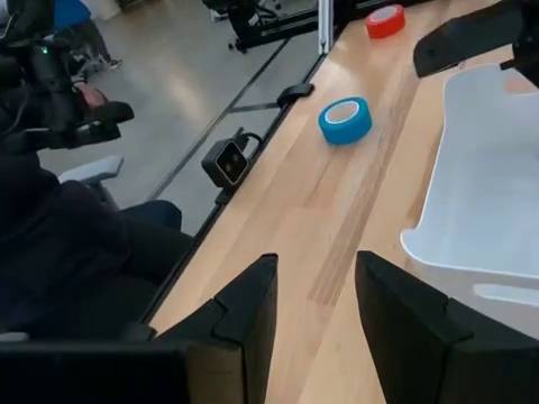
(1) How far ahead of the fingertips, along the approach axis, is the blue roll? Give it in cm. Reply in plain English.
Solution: 35.0 cm from the fingertips.
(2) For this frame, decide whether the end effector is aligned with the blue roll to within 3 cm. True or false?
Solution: false
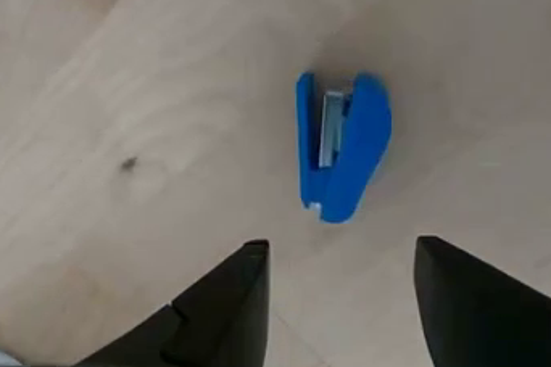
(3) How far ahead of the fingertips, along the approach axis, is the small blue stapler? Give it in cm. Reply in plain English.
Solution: 3.3 cm from the fingertips.
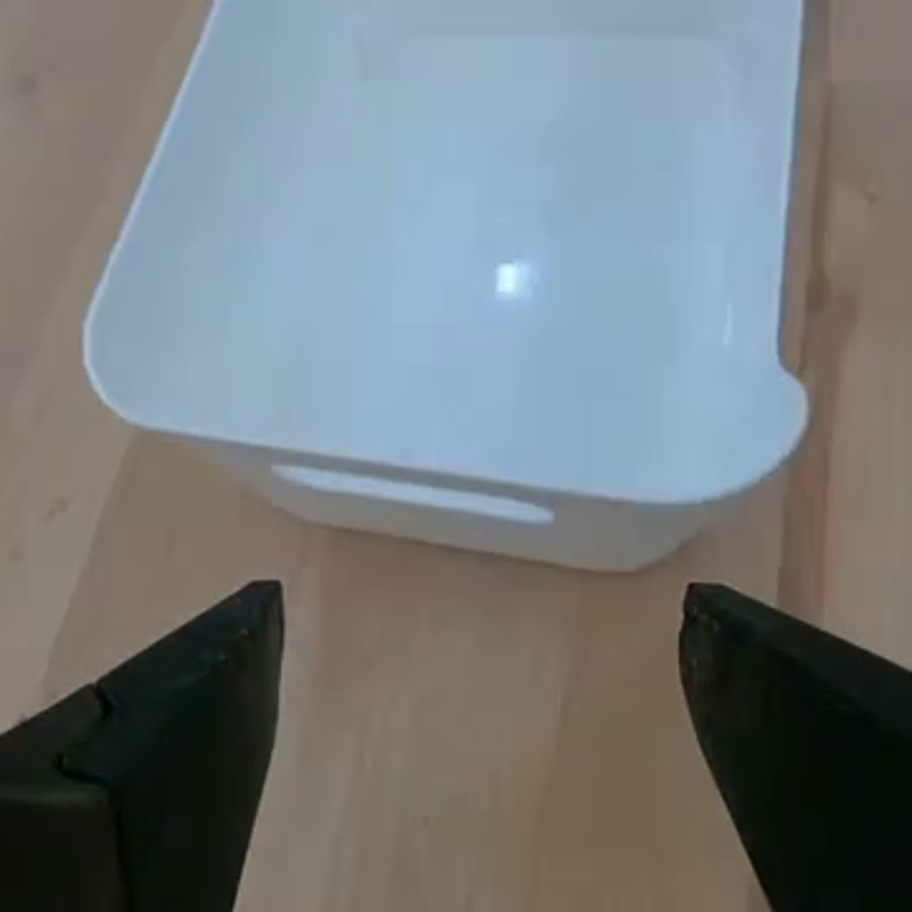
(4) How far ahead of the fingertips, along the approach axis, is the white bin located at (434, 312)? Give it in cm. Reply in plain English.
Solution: 15.4 cm from the fingertips.
